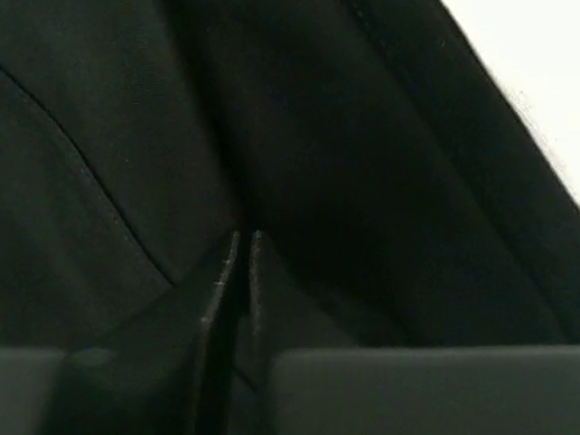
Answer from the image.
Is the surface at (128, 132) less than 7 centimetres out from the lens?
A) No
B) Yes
A
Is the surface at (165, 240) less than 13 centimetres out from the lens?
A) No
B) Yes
A
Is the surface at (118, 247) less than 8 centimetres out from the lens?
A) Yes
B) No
B
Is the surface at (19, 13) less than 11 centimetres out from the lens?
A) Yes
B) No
B
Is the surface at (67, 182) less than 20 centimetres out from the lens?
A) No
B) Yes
B
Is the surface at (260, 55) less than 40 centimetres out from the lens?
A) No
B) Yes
B
